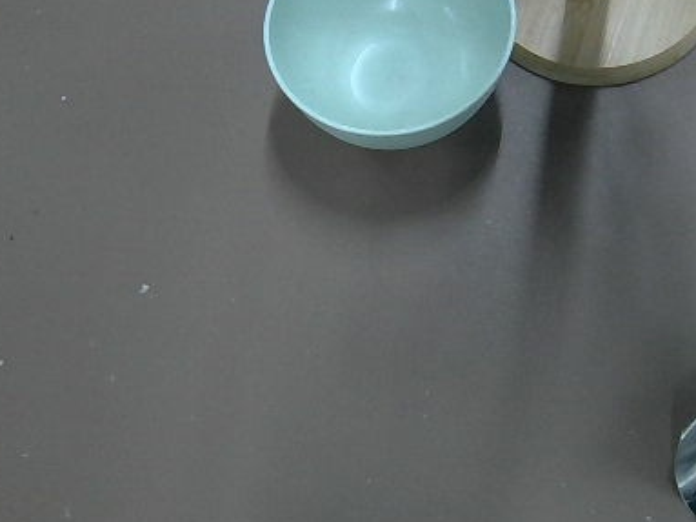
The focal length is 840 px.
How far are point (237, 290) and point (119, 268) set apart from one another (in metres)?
0.07

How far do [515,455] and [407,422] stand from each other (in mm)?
57

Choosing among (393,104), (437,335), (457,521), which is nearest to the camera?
(457,521)

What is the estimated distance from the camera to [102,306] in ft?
1.58

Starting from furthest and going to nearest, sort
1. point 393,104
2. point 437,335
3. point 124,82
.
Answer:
point 124,82
point 393,104
point 437,335

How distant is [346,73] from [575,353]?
206mm

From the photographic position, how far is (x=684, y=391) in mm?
415

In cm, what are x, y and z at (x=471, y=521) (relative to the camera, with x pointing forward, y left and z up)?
(41.1, -6.1, -13.0)

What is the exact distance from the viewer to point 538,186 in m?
0.47

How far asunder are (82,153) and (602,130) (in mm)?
305

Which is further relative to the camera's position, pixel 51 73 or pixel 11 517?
pixel 51 73

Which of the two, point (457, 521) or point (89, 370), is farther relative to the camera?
point (89, 370)

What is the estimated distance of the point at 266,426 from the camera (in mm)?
444

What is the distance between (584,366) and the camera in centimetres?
42.7

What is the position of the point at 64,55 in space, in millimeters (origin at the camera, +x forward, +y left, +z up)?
(542, 175, 127)

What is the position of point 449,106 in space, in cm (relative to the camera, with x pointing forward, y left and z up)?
(47.3, -5.7, 8.7)

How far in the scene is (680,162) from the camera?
0.46 m

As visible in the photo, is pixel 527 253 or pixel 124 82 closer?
pixel 527 253

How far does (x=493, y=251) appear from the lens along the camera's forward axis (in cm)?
45.6

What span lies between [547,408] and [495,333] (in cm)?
4.8

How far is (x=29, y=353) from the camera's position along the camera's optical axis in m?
0.48

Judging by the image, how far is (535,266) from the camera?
0.45m

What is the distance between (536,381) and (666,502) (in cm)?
8.6
